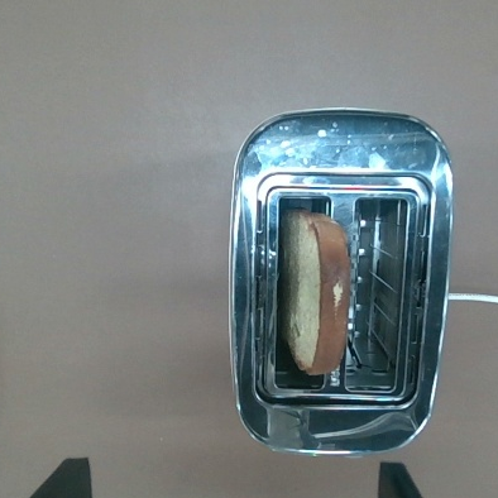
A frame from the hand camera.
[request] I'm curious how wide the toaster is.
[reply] 0.154 m
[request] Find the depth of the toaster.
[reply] 0.324 m
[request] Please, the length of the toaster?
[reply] 0.249 m
